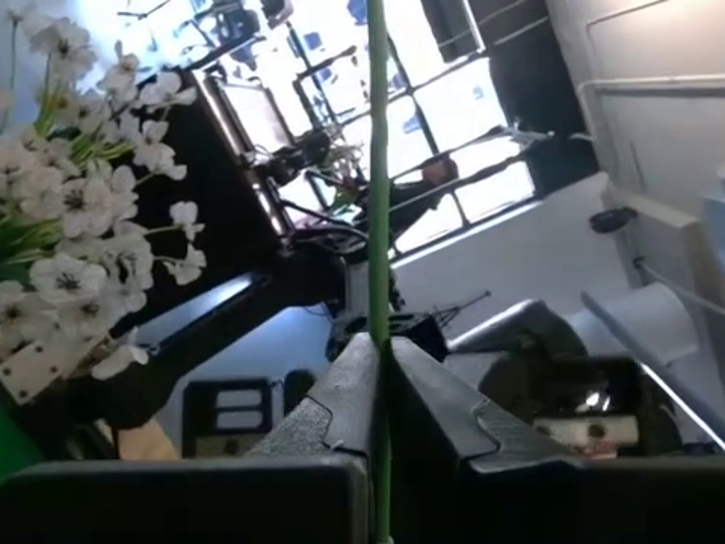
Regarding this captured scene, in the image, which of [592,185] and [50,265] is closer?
[50,265]

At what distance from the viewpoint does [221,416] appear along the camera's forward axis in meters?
0.206

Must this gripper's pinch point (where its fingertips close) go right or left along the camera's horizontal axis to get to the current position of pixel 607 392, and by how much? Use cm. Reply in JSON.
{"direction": "right", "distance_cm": 9.6}

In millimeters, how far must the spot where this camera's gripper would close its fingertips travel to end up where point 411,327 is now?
201

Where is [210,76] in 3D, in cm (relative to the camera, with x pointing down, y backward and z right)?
(-71.3, -175.4, -55.5)

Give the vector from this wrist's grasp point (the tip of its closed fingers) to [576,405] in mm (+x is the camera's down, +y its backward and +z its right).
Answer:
(35, -96, 84)

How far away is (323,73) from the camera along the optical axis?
3716mm

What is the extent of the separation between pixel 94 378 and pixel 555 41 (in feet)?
17.237

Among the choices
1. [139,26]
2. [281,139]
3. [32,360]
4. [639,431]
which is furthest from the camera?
[139,26]

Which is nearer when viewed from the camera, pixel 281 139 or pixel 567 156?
pixel 281 139

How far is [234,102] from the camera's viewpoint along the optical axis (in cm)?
190.7

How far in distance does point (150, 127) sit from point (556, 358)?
315 millimetres

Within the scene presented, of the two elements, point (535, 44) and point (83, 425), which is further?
point (535, 44)

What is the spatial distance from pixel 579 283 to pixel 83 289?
546.3cm

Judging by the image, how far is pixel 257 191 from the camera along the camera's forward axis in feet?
5.668

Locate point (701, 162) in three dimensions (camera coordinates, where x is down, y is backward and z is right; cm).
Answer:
(-76.3, -350.8, 235.7)

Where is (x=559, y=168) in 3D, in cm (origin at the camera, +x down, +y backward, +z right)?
(-106.1, -511.8, 201.3)

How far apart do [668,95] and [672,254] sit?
4.383 feet

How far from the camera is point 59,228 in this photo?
28.9 cm

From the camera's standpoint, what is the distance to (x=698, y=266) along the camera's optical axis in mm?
3896

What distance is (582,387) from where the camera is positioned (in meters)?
0.204

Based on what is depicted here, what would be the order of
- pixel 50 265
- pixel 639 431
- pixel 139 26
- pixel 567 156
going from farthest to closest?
pixel 567 156 > pixel 139 26 > pixel 50 265 > pixel 639 431

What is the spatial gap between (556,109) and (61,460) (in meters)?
5.227

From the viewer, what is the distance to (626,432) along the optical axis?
0.192m

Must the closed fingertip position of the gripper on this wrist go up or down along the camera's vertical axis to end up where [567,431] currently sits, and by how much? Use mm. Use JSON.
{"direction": "down", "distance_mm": 44}

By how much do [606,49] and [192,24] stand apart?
338.8cm

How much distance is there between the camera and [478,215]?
532.6 cm
